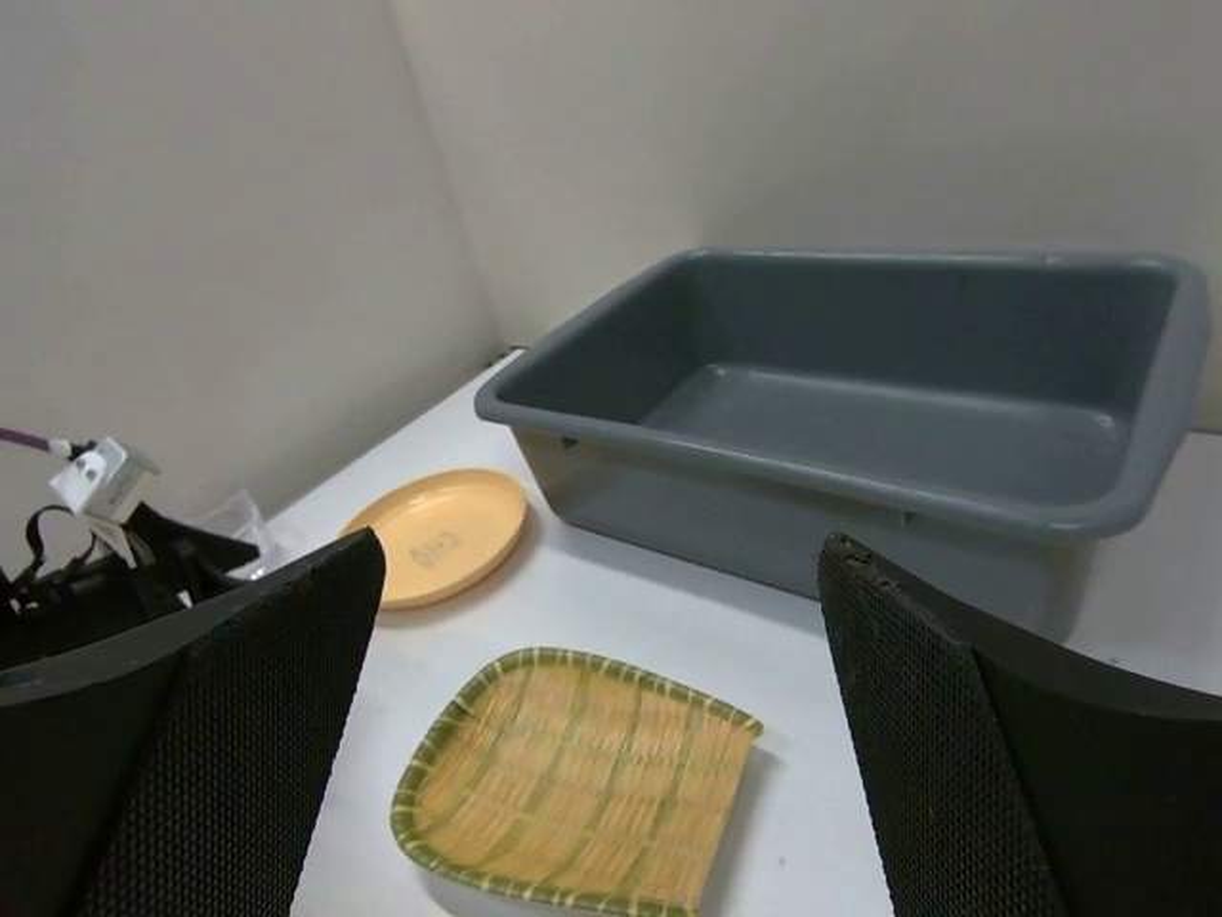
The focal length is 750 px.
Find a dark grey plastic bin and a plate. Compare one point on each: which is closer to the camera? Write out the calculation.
Dark grey plastic bin: at (978, 415), depth ~ 71.2 cm
Plate: at (575, 778), depth ~ 47.8 cm
Comparison: 47.8 < 71.2
Closer: plate
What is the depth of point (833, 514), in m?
0.484
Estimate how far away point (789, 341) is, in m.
0.828
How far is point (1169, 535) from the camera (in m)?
0.546
